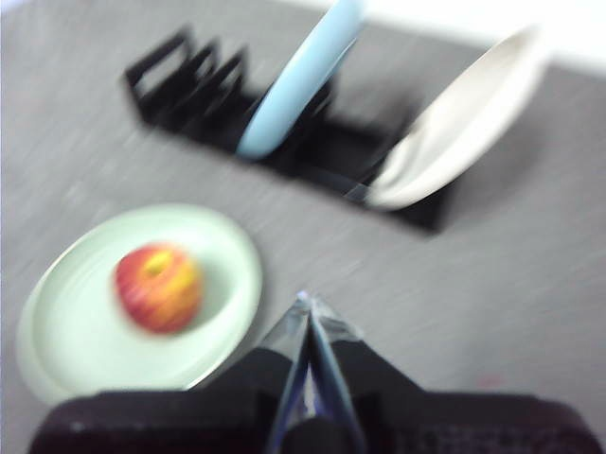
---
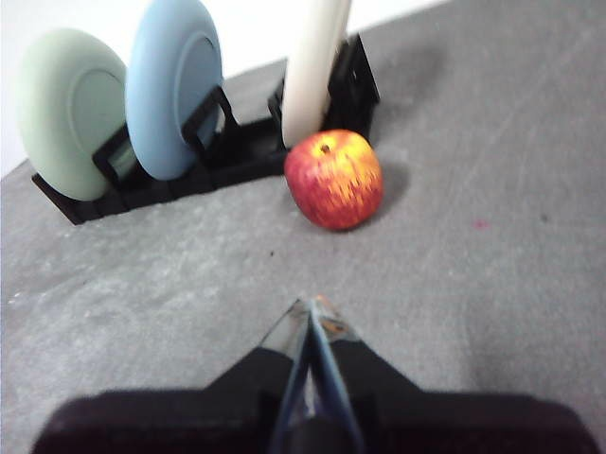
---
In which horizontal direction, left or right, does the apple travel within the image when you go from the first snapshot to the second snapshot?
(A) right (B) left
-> A
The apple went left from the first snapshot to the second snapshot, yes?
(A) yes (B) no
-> B
